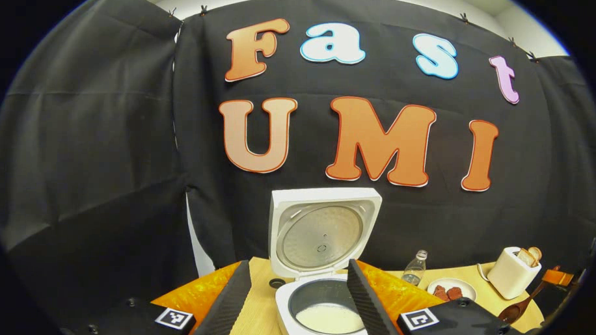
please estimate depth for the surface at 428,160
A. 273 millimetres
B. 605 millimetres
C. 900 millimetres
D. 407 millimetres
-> B. 605 millimetres
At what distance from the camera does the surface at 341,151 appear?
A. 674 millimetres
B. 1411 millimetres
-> A. 674 millimetres
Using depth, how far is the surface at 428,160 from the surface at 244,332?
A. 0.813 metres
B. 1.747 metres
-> A. 0.813 metres
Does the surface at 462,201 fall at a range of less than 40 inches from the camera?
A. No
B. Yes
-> B. Yes
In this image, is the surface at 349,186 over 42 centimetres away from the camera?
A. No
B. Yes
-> B. Yes
